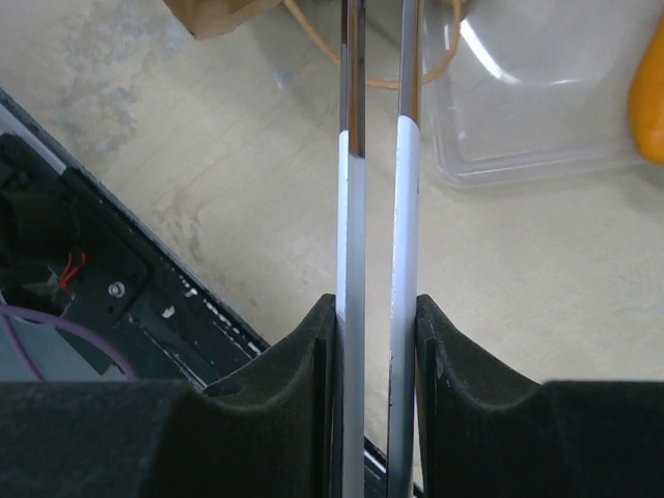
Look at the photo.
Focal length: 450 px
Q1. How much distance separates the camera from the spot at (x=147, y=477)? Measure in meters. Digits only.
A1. 0.03

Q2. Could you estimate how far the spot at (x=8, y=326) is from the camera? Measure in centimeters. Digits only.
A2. 47

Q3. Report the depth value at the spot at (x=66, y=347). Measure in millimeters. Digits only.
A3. 450

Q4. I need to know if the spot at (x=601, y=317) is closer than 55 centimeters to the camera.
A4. Yep.

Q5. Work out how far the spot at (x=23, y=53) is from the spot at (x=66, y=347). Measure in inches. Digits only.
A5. 11

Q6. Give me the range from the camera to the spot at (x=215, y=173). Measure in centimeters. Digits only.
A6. 39

